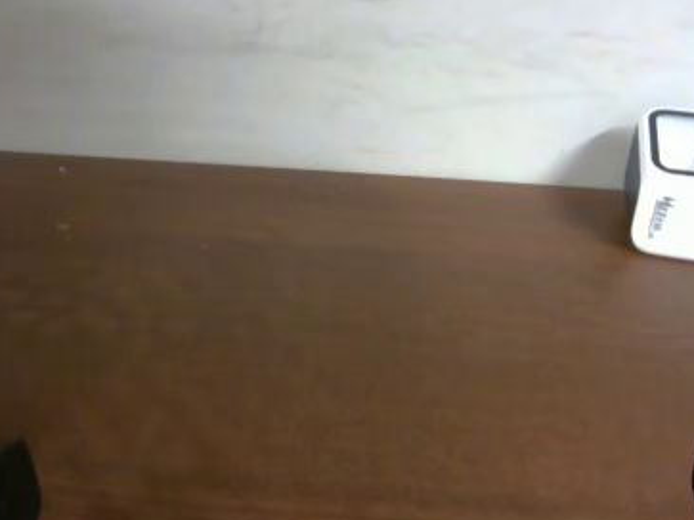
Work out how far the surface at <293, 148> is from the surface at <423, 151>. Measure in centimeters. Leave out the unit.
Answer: 13.2
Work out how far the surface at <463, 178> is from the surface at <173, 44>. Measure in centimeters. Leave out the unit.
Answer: 31.0
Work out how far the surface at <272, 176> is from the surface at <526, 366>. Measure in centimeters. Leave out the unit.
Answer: 32.7
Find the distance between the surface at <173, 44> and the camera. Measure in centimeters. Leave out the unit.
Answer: 59.5
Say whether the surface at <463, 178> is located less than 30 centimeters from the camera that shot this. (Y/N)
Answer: N
